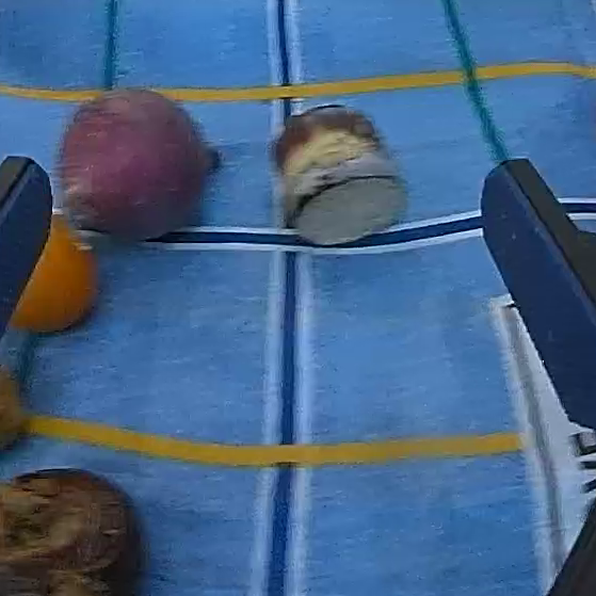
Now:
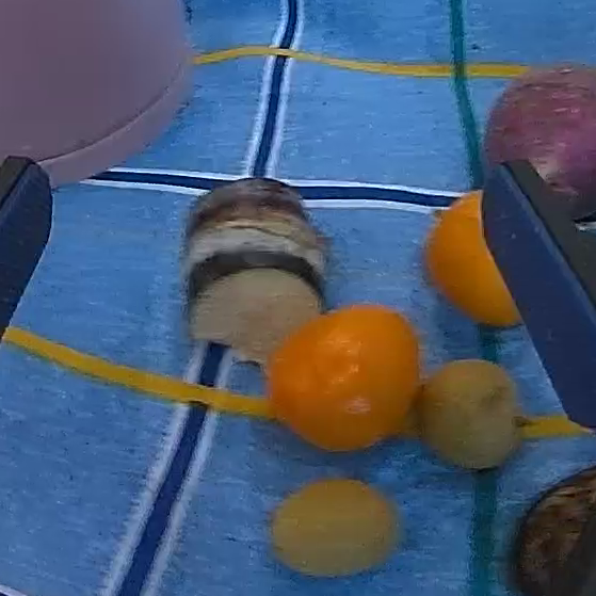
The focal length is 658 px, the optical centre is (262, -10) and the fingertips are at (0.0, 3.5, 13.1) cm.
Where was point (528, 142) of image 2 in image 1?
[66, 164]
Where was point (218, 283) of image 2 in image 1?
out of view
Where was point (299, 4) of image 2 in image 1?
out of view
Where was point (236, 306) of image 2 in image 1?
out of view
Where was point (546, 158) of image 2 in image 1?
[74, 180]
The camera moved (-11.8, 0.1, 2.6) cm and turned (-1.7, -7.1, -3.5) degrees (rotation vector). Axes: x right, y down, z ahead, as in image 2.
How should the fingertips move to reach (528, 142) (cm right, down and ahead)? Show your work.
Same point in image 1: (66, 164)
Lens distortion: too large to triangulate
Depth by eye ≈ 18.0 cm
Right of the camera ≈ 7.9 cm
Down from the camera ≈ 4.5 cm
From the fingertips = (right, down, depth) - fingertips = (7.9, 4.5, 18.0) - (0.0, 3.5, 13.1) = (7.9, 1.0, 4.9) cm
Between the fingers? no
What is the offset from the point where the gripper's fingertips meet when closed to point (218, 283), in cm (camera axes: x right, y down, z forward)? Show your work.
Same point in image 1: out of view, so can't triangulate
Depth by eye ≈ 15.4 cm
Right of the camera ≈ -1.1 cm
Down from the camera ≈ 7.4 cm
From the fingertips = (right, down, depth) - fingertips = (-1.1, 7.4, 15.4) - (0.0, 3.5, 13.1) = (-1.1, 3.9, 2.3) cm
Between the fingers? no
